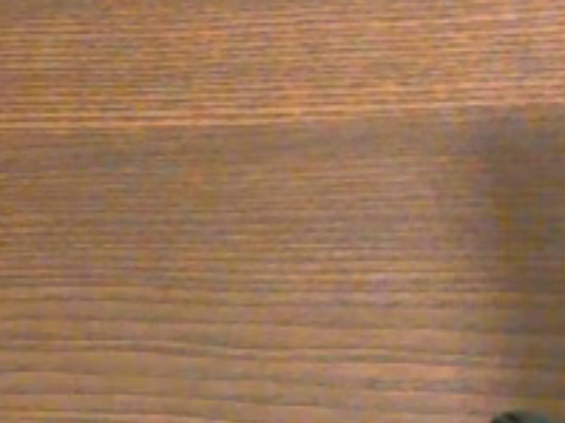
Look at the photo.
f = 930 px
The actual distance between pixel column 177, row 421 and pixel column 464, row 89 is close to 14.0 centimeters.
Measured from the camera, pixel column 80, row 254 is 31.4 centimeters away.
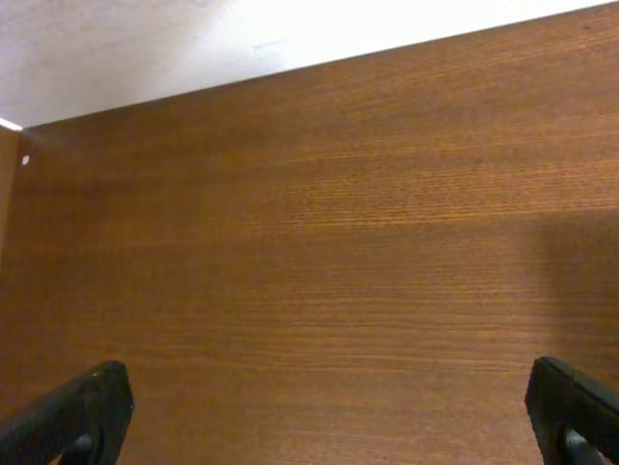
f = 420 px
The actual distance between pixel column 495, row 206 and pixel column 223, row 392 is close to 25.4 centimeters.
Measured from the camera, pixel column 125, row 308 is 39.6 centimeters away.
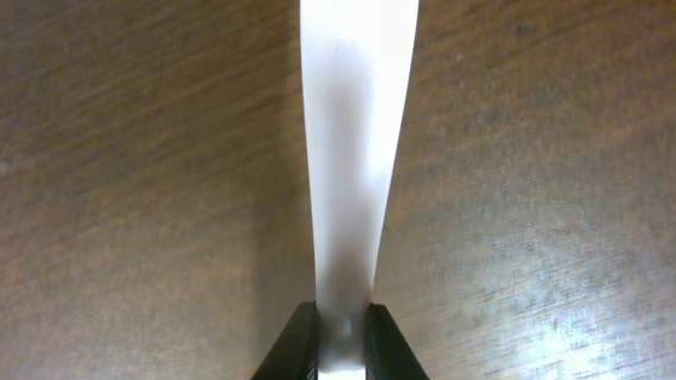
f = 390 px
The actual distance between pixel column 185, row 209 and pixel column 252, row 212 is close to 2.4 centimeters.
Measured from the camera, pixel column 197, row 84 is 13.1 centimeters away.
